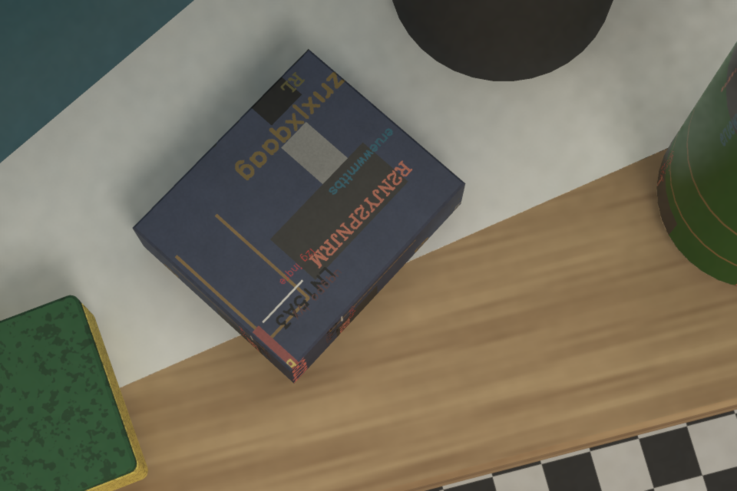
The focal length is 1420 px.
Q: Give me the range from the camera to the spot at pixel (240,415). Report lengths in m. Just the number.
A: 0.474
Q: Find the distance between the box at pixel (300,214) and the camera. Report lengths in m. Just the number.
A: 0.464
Q: Would the spot at pixel (64,158) be more than 0.7 metres from the camera in this shot?
A: No.
Q: How far away does the spot at pixel (66,310) sit from the point where this was shot? Report lengths in m. Just the number.
A: 0.452
